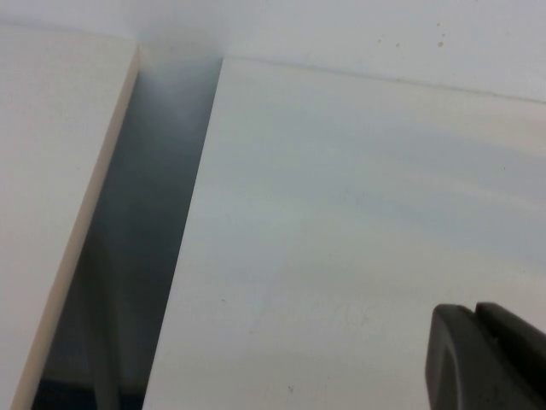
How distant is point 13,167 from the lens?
41.0 cm

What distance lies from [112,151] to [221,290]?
20.2 centimetres

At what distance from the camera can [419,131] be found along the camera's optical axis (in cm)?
50.7

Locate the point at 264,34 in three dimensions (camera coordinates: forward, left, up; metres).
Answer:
(0.548, 0.005, 0.188)

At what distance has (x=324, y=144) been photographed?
470mm

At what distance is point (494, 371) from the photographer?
82 mm

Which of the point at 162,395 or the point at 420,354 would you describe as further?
the point at 420,354

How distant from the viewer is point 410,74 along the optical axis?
1.850ft

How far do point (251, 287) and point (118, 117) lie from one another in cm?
24.8

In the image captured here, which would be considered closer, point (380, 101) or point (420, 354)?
point (420, 354)

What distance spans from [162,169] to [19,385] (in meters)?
0.431

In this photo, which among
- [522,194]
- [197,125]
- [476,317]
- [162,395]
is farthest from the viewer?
[197,125]

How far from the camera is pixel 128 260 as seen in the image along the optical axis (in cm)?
79.3

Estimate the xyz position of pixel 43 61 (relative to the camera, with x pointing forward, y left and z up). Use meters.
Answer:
(0.534, 0.232, 0.156)

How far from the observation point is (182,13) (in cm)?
54.4

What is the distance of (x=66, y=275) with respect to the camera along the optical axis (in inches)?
13.73

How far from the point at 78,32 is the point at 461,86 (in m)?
0.427

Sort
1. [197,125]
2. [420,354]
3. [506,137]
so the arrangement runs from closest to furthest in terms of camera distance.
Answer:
[420,354] → [506,137] → [197,125]

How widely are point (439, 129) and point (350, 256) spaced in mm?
216

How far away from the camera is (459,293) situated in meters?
0.358

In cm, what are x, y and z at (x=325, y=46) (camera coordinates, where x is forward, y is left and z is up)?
(55.1, -5.9, 17.7)

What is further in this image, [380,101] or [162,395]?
[380,101]

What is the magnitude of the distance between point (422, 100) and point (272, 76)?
0.533ft
